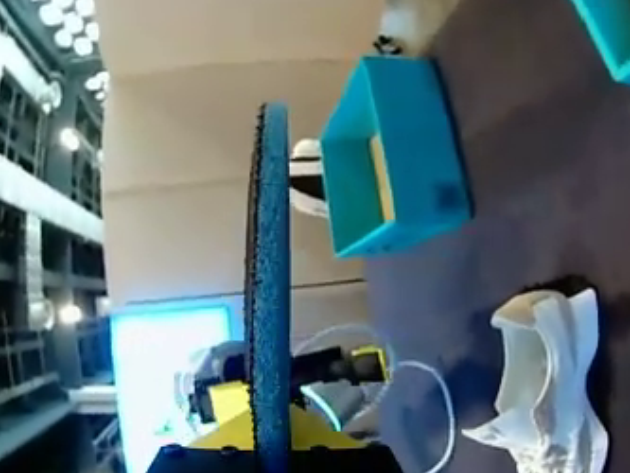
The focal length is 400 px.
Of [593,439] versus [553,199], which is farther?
[553,199]

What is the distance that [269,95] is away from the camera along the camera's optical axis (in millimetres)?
2359

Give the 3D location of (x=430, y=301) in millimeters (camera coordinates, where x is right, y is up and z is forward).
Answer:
(234, -128, 774)

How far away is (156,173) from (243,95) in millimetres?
712

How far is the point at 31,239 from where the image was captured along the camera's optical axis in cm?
490.1

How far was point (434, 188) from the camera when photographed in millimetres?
604

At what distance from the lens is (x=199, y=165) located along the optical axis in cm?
222.1

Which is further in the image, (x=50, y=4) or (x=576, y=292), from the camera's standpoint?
(x=50, y=4)

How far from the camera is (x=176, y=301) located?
2094 millimetres

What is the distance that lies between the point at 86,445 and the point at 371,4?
7.525 m

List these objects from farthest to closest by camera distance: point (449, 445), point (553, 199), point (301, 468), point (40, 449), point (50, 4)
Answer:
point (40, 449)
point (50, 4)
point (449, 445)
point (553, 199)
point (301, 468)

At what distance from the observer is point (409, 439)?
0.875m

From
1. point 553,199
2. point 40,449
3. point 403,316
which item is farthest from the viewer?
point 40,449

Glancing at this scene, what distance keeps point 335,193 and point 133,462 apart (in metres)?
1.780

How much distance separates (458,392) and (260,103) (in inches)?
82.41

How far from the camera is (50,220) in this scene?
5.208m

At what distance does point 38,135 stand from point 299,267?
564.8 cm

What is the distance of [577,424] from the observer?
320 mm

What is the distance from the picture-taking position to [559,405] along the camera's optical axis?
0.320m

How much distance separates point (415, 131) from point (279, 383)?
23.46 inches

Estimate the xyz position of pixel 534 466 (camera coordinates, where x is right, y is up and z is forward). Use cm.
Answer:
(24.0, -23.5, 32.4)

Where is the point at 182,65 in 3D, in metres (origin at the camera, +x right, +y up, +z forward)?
(-0.818, 1.108, 2.282)

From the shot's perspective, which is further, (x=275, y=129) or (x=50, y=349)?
(x=50, y=349)
